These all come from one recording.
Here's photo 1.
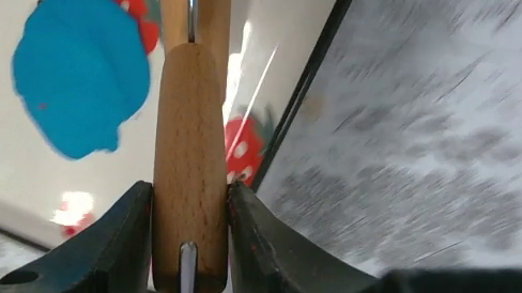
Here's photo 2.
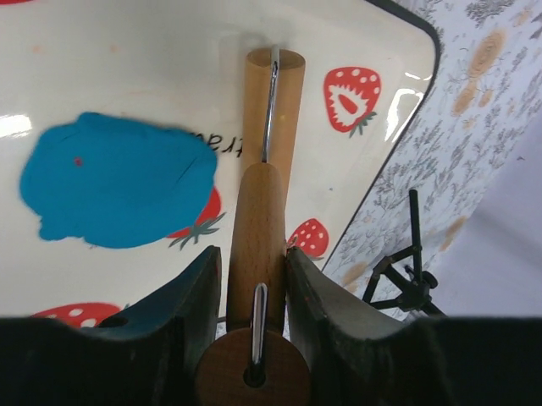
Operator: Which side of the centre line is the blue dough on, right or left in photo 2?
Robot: left
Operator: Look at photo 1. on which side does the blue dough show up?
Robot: left
